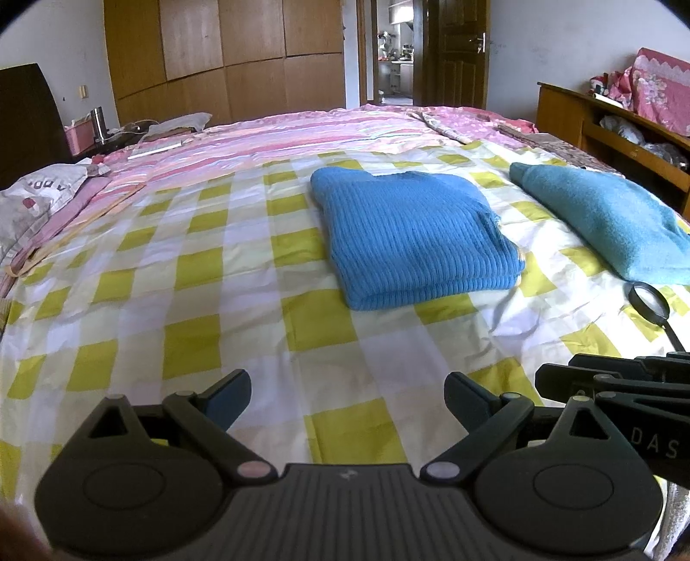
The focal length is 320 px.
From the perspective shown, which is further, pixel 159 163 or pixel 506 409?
pixel 159 163

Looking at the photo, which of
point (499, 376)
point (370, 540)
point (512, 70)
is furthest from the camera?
point (512, 70)

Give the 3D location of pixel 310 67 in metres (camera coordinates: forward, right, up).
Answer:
(1.891, -0.271, 1.696)

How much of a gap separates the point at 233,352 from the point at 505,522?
0.795 ft

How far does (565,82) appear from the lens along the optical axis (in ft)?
4.664

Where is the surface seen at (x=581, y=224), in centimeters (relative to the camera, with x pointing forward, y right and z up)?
(36.0, 33.2, 10.9)

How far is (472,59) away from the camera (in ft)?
6.594

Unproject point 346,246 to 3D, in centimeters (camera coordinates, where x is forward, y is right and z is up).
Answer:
(29.5, -0.1, 5.0)

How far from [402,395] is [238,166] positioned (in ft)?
2.014

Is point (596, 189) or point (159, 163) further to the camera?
point (159, 163)

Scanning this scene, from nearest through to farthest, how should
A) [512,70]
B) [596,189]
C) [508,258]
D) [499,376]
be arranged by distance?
1. [499,376]
2. [508,258]
3. [596,189]
4. [512,70]

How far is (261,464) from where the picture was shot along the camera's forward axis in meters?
0.062

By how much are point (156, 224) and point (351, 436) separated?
17.21 inches

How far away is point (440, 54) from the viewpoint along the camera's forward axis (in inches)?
94.10

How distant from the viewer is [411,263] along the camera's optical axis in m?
0.279

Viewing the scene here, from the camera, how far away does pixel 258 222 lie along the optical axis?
406 millimetres

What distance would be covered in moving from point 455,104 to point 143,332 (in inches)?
124.41

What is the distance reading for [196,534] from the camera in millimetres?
39

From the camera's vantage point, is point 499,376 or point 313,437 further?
point 499,376

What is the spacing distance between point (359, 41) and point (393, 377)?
3.072 metres

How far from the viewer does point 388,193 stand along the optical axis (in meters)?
0.338

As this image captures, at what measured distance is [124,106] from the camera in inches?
63.75

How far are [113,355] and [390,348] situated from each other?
259mm
